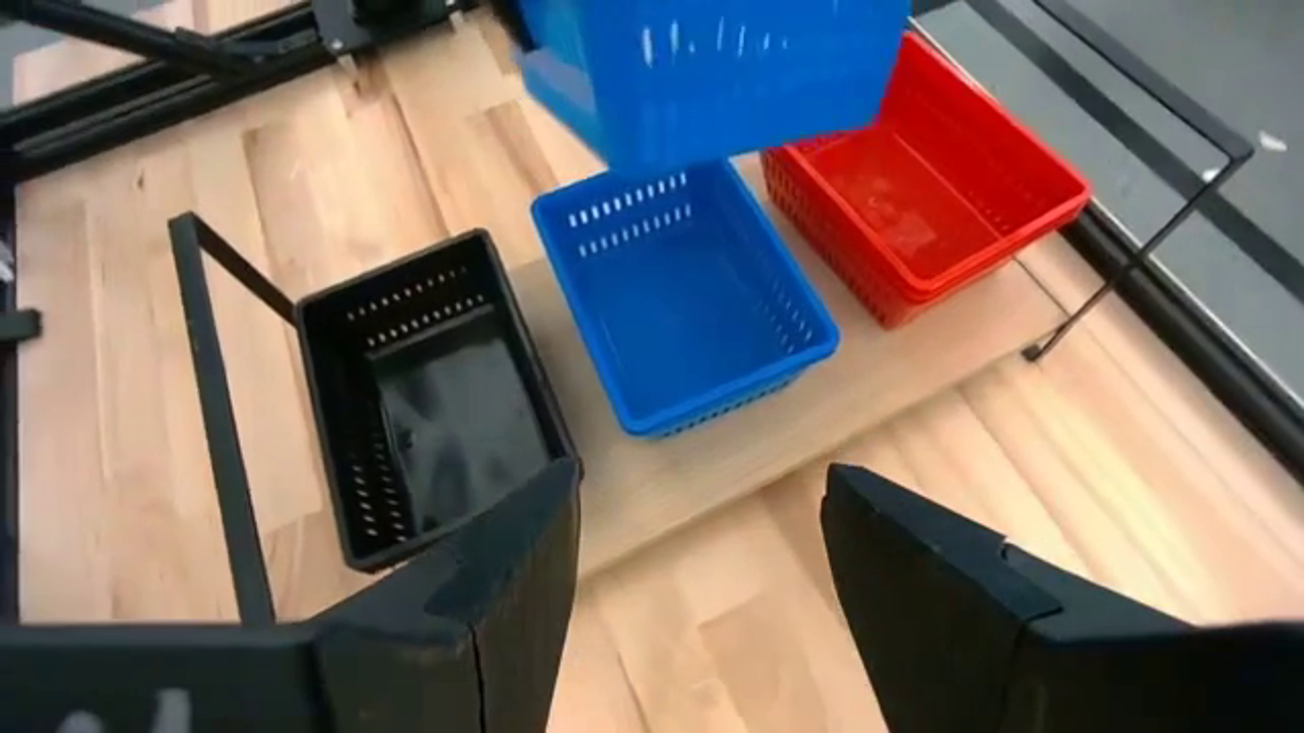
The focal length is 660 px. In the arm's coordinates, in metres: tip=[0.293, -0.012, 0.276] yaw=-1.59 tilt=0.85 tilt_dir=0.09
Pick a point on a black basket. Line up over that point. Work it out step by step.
Black basket: pixel (426, 416)
Spot straight below the gripper: (726, 651)
Gap right in the image ≈ -0.166 m
Gap up in the image ≈ 0.123 m
Image right, in the arm's axes = (cos(yaw), sin(yaw)) = (cos(-1.59), sin(-1.59)) = (-0.019, -1.000)
Image up, in the arm's axes = (-sin(yaw), cos(yaw)) = (1.000, -0.019)
Move = gap right × image right + gap up × image up = -0.166 × (-0.019, -1.000) + 0.123 × (1.000, -0.019) = (0.126, 0.164) m
New position = tip + move = (0.293, -0.012) + (0.126, 0.164) = (0.419, 0.152) m
Length of the move = √(0.126² + 0.164²) = 0.207 m
Already lined up (within 0.02 m)? 0.207 ≥ 0.02, so no
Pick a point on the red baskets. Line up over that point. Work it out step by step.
Red baskets: pixel (928, 184)
Spot straight below the gripper: (726, 651)
Gap right in the image ≈ 0.144 m
Gap up in the image ≈ 0.273 m
Image right, in the arm's axes = (cos(yaw), sin(yaw)) = (cos(-1.59), sin(-1.59)) = (-0.019, -1.000)
Image up, in the arm's axes = (-sin(yaw), cos(yaw)) = (1.000, -0.019)
Move = gap right × image right + gap up × image up = 0.144 × (-0.019, -1.000) + 0.273 × (1.000, -0.019) = (0.270, -0.149) m
New position = tip + move = (0.293, -0.012) + (0.270, -0.149) = (0.563, -0.161) m
Length of the move = √(0.270² + (-0.149)²) = 0.308 m
Already lined up (within 0.02 m)? 0.308 ≥ 0.02, so no
